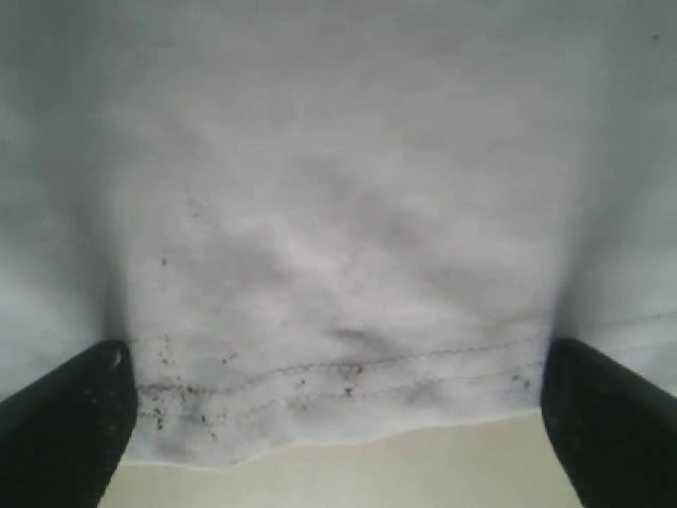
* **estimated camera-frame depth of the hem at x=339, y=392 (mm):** 124
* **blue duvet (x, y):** Not in view
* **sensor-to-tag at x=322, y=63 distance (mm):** No tag visible
